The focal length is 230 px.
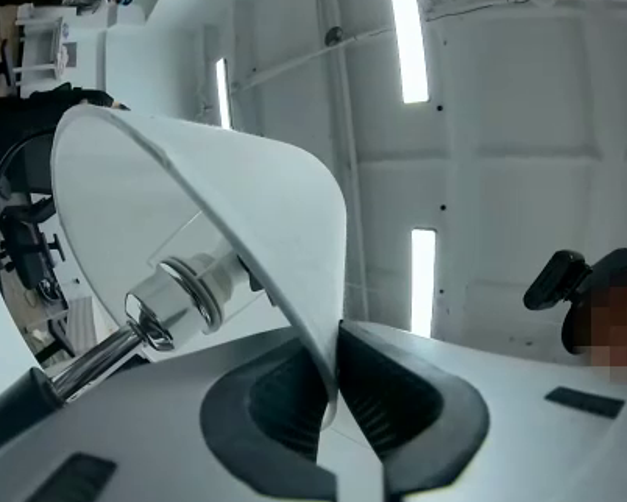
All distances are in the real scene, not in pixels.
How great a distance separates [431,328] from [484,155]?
169.3cm

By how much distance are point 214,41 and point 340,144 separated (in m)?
2.962

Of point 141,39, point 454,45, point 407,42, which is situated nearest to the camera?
point 407,42

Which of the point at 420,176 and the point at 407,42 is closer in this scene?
the point at 407,42

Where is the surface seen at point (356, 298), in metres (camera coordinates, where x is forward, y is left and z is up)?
(3.226, -0.577, -0.661)

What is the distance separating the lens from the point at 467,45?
54.15 inches

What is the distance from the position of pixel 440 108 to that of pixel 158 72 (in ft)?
13.804

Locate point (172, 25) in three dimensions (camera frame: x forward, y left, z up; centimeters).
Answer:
(254.4, 251.7, 359.3)

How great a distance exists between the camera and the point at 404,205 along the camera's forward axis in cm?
245.3

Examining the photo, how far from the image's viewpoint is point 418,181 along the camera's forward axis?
7.401ft

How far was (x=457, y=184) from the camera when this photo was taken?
2.027 m

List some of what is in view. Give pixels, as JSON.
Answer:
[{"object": "chrome bulb socket", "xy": [183, 293]}]

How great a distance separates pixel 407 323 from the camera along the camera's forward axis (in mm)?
3006

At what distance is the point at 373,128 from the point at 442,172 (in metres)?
0.894

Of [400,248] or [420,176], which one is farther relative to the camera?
[400,248]

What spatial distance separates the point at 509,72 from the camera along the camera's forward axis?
4.215 ft

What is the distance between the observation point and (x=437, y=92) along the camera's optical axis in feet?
5.740

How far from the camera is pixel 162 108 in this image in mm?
3068
